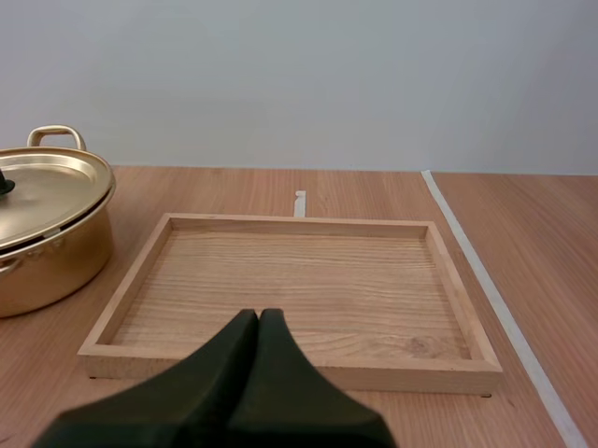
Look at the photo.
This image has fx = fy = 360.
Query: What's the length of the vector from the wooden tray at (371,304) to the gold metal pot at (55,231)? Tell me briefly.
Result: Roughly 230 mm.
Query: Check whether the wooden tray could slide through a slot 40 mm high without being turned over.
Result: Yes.
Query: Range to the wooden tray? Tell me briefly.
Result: Approximately 277 mm.
